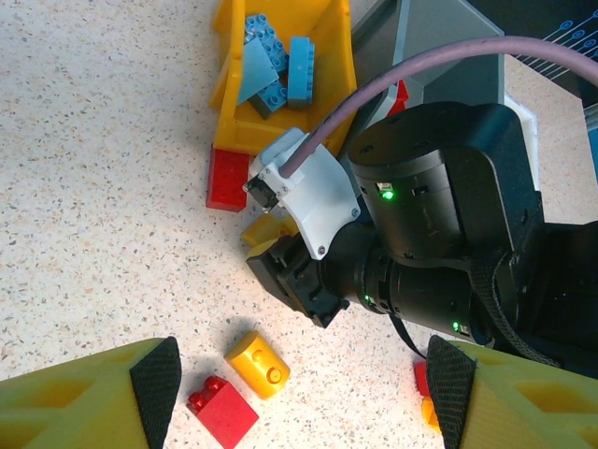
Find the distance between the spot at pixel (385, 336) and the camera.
I'd estimate 0.38 m.
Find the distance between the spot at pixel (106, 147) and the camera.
I'd estimate 0.30 m.
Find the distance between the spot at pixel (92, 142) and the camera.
I'd estimate 0.29 m.
